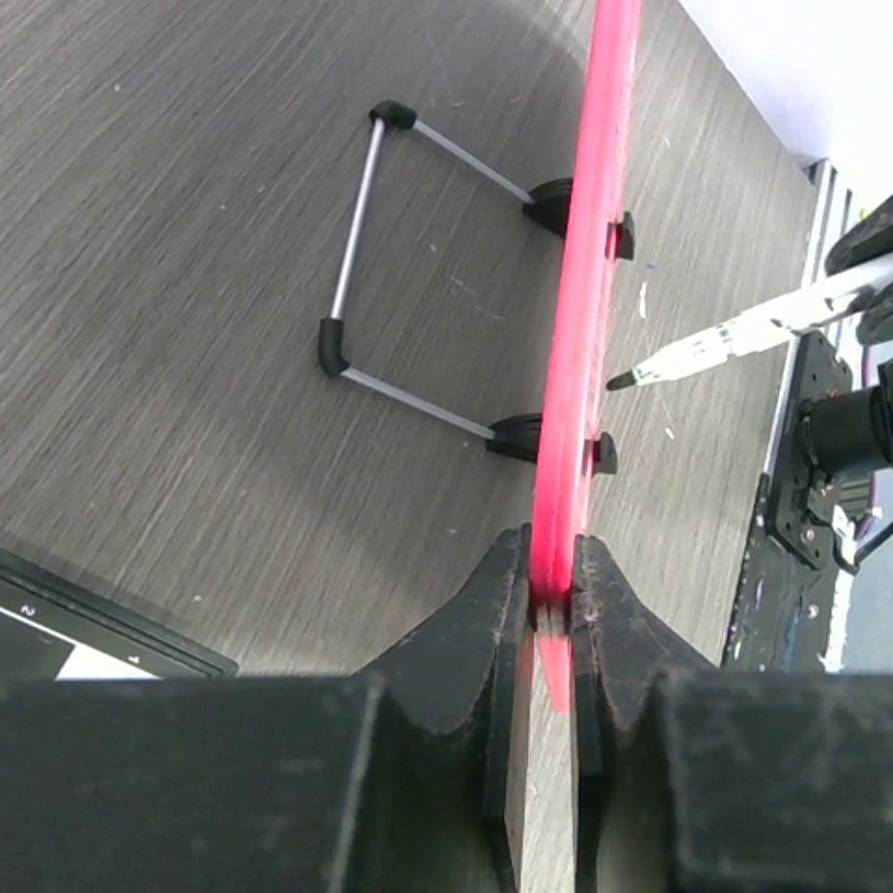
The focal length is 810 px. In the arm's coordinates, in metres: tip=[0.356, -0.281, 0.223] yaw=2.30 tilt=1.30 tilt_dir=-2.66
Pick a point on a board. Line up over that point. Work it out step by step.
Board: at (573, 386)
Where the gripper would land: (198, 635)
Error right in the image ≈ -0.023 m (measured parallel to the ground, though from here the point appears right of the landing spot)
Error up in the image ≈ 0.014 m
Image right, in the arm's axes = (cos(yaw), sin(yaw)) = (cos(2.30), sin(2.30)) = (-0.666, 0.746)
Image up, in the arm's axes = (-sin(yaw), cos(yaw)) = (-0.746, -0.666)
Move = error right * image right + error up * image up = -0.023 * (-0.666, 0.746) + 0.014 * (-0.746, -0.666) = (0.005, -0.026) m
Goal = tip + move = (0.356, -0.281) + (0.005, -0.026) = (0.361, -0.307) m
Distance to move = sqrt(0.005^2 + (-0.026)^2) = 0.026 m
Lined up before the move (within 0.02 m)? 0.026 >= 0.02, so no
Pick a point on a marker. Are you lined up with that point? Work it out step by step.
Marker: at (830, 298)
Where the gripper would land: (198, 635)
Error right in the image ≈ 0.055 m
Error up in the image ≈ 0.058 m
Image right, in the arm's axes = (cos(yaw), sin(yaw)) = (cos(2.30), sin(2.30)) = (-0.666, 0.746)
Image up, in the arm's axes = (-sin(yaw), cos(yaw)) = (-0.746, -0.666)
Move = error right * image right + error up * image up = 0.055 * (-0.666, 0.746) + 0.058 * (-0.746, -0.666) = (-0.080, 0.002) m
Goal = tip + move = (0.356, -0.281) + (-0.080, 0.002) = (0.276, -0.279) m
Distance to move = sqrt((-0.080)^2 + 0.002^2) = 0.080 m
Lined up (within 0.02 m)? 0.080 >= 0.02, so no
